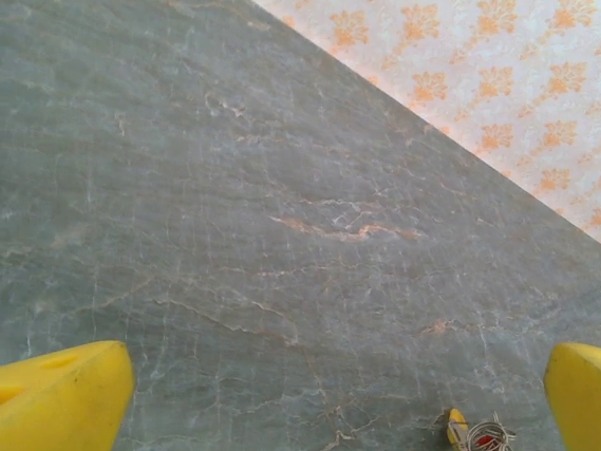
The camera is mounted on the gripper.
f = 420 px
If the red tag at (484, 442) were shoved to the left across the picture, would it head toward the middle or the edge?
the middle
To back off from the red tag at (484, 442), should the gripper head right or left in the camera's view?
left
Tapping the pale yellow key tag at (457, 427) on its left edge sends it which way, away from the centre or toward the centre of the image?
away from the centre
